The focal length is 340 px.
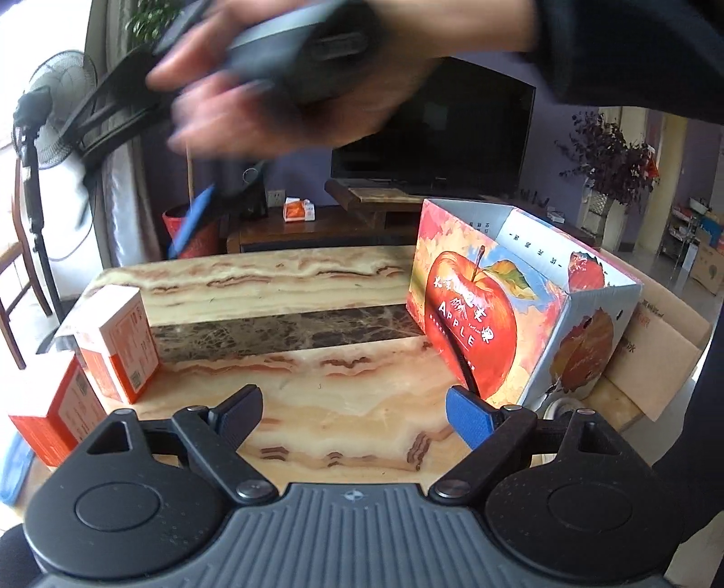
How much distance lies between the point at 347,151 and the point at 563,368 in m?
1.261

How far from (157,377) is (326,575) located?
0.485m

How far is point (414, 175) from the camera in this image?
4.825 ft

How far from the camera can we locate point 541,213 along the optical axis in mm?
1696

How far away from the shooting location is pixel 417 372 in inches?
19.33

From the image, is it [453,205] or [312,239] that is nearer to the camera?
[453,205]

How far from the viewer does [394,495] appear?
5.9 cm

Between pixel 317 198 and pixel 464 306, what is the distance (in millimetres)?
1428

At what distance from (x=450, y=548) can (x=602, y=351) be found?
462mm

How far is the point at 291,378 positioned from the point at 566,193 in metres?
2.632

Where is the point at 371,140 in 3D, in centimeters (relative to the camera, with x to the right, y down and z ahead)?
(7.2, -74.7, 131.2)

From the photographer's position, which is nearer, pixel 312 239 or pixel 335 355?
pixel 335 355

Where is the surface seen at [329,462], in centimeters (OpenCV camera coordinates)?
(-2.8, 16.7, 35.1)

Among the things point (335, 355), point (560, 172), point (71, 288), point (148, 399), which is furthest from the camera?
point (560, 172)

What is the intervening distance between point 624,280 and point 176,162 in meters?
1.663

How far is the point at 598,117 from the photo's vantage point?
1.704 meters

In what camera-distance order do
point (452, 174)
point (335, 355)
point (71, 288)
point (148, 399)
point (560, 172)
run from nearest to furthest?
point (148, 399) → point (335, 355) → point (71, 288) → point (452, 174) → point (560, 172)

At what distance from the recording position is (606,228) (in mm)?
2051

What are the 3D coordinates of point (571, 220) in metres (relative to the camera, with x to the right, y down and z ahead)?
(1.777, -0.764, 2.258)

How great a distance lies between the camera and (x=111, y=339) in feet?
1.076

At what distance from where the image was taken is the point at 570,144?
1.907 m

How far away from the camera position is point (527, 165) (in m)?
1.931

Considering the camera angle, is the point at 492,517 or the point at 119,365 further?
the point at 119,365
